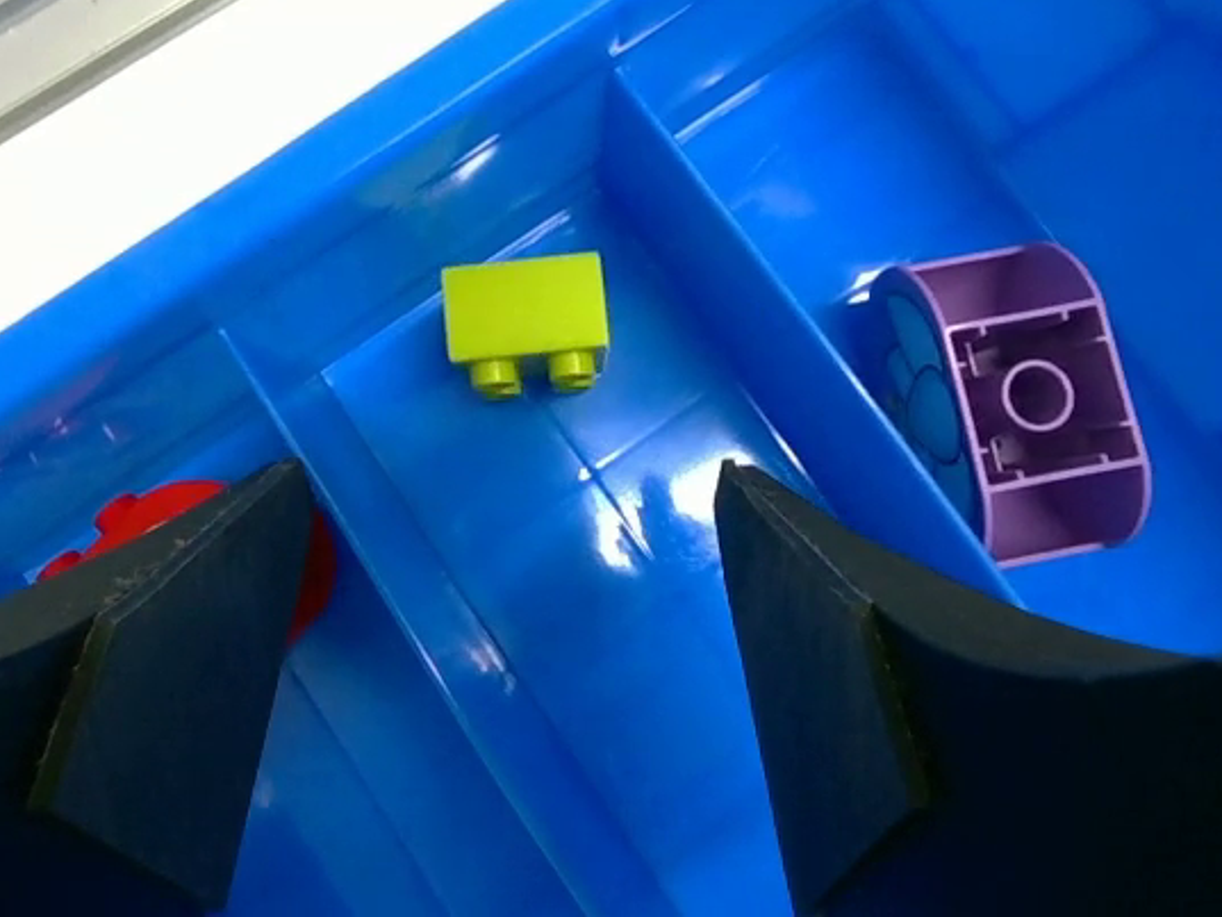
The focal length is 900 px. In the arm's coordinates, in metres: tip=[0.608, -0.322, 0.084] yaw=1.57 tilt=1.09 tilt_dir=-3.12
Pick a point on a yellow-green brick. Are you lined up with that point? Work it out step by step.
Yellow-green brick: pixel (533, 308)
Where the gripper would land if lowered vertically: (526, 504)
Gap right in the picture ≈ 0.004 m
Gap up in the picture ≈ 0.036 m
Picture right, in the arm's axes = (cos(yaw), sin(yaw)) = (cos(1.57), sin(1.57)) = (0.001, 1.000)
Picture up, in the arm's axes = (-sin(yaw), cos(yaw)) = (-1.000, 0.001)
Move = gap right · picture right + gap up · picture up = 0.004 · (0.001, 1.000) + 0.036 · (-1.000, 0.001) = (-0.036, 0.004) m
Target = tip + move = (0.608, -0.322) + (-0.036, 0.004) = (0.572, -0.318) m
Length of the move = √((-0.036)² + 0.004²) = 0.036 m
Lined up (within 0.02 m)? 0.036 ≥ 0.02, so no
